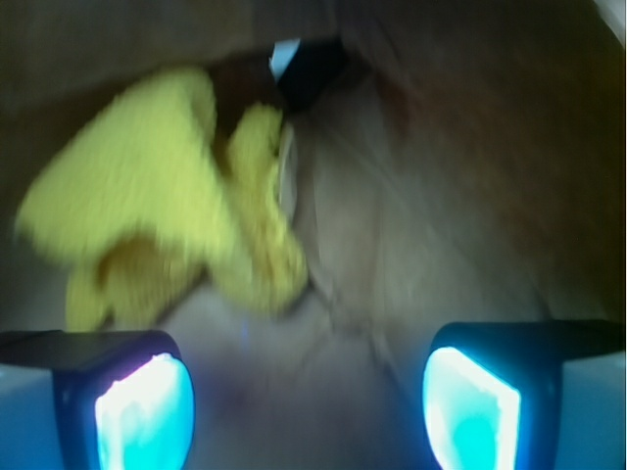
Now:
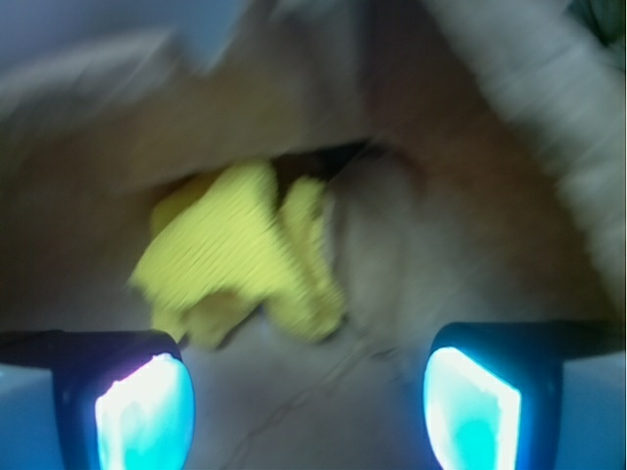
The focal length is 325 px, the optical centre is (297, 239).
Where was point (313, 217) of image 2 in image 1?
[267, 157]
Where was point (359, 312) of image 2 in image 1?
[326, 280]
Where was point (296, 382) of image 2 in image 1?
[250, 366]
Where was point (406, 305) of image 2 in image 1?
[383, 271]
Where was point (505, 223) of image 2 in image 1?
[497, 171]
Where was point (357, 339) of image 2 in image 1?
[324, 312]
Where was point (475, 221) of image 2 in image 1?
[462, 171]
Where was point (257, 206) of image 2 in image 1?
[183, 120]
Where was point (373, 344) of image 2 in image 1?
[345, 317]
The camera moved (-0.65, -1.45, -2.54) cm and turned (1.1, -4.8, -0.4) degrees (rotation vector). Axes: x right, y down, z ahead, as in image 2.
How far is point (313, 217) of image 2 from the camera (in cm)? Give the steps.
Match in image 1: (267, 157)
Lens distortion: small
With the camera's turn undone = (267, 157) rotated by (-1.1, 4.8, 0.4) degrees = (295, 164)
Shift in y = 164 - 217 = -53 px
Pixels from centre = 164 - 239 = -75 px
Depth = (focal length * move down - pixels from centre * move ahead) / shift = (325 * (-1.45) - (-75) * (-2.54)) / (-53) = (-471.25 - 190.5) / (-53) = -661.75 / (-53) = 12.5 cm
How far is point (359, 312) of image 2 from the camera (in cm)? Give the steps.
Match in image 1: (326, 280)
Lens distortion: small
With the camera's turn undone = (326, 280) rotated by (-1.1, 4.8, 0.4) degrees = (354, 287)
Shift in y = 287 - 312 = -25 px
Pixels from centre = 287 - 239 = 48 px
Depth = (focal length * move down - pixels from centre * move ahead) / shift = (325 * (-1.45) - 48 * (-2.54)) / (-25) = (-471.25 - (-121.92)) / (-25) = -349.33 / (-25) = 14.0 cm
